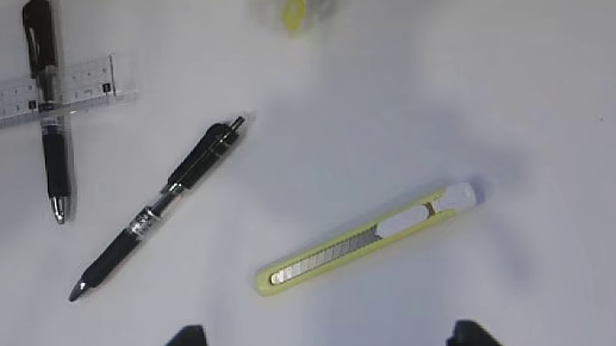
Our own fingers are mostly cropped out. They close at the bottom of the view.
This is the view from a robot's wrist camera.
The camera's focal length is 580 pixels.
The axial distance from the jaws to the pen at x=219, y=137 is 21.9 centimetres.
For the fingers to line up with the yellow-green utility knife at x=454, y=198, the hand should shift 7.0 centimetres to the right.
The side-to-side move that centers the gripper on the pen at x=219, y=137 is 5.4 centimetres to the left.
